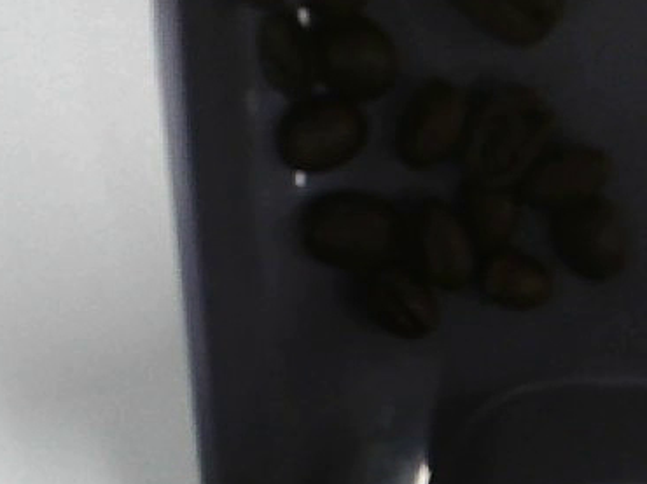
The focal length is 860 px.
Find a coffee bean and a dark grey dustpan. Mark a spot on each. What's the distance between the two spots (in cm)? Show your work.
Coffee bean: pixel (322, 133), depth ≈ 10.4 cm
Dark grey dustpan: pixel (376, 463), depth ≈ 12.2 cm
Difference across the image ≈ 4.3 cm
Depth difference = 12.2 − 10.4 = 1.8 cm
Straight-line distance = √(difference across the image² + depth difference²) = √(4.3² + 1.8²) = 4.7 cm
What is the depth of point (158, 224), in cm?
11.4
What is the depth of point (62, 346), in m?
0.123
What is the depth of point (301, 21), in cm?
10.1
